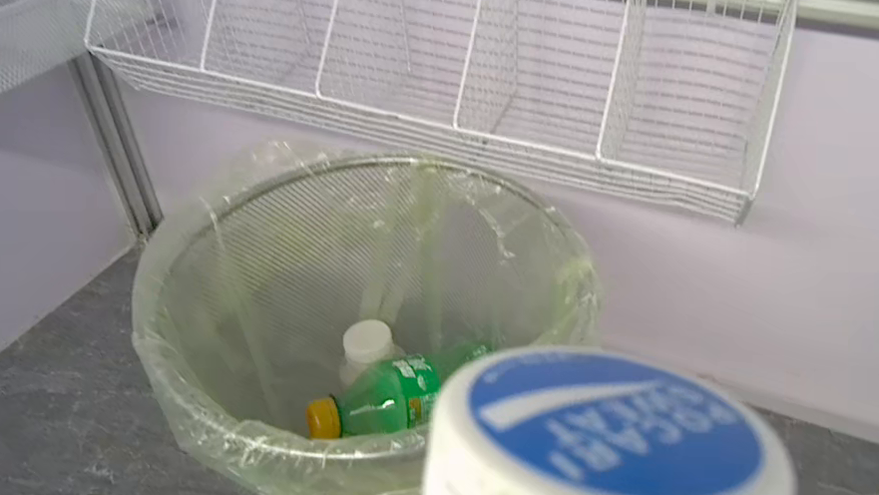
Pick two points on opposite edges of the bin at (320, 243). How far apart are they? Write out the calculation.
Real size ≈ 26.1 cm
Edges: (202, 461), (557, 213)
Apparent size = sqrt((557 - 202)^2 + (461 - 213)^2) = 433 px
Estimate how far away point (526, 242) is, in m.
0.480
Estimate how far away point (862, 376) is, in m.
0.685
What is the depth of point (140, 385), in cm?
71.6
